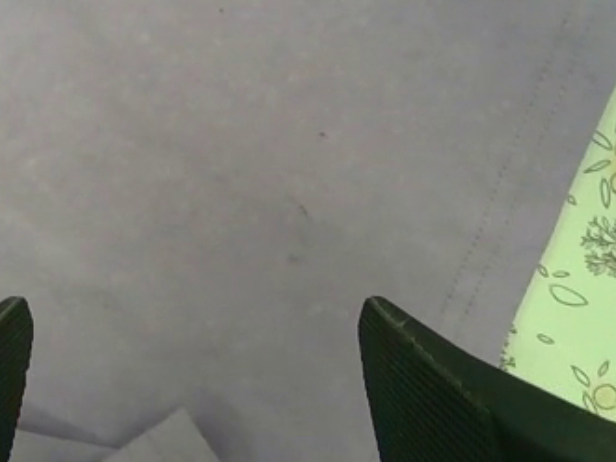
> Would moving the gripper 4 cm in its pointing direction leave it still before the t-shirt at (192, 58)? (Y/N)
Y
